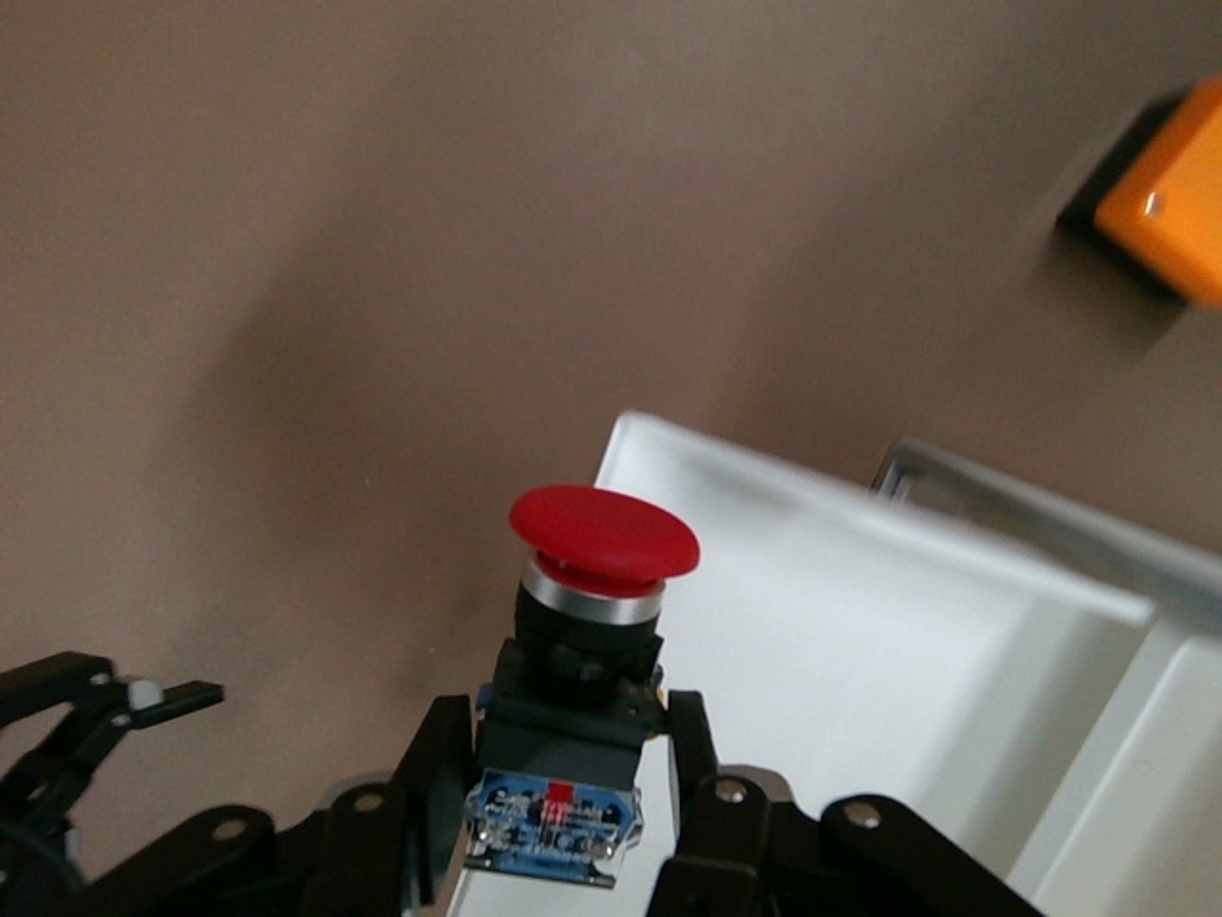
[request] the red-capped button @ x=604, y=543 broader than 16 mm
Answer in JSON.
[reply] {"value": true}
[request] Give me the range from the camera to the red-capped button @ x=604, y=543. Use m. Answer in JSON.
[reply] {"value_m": 0.139}
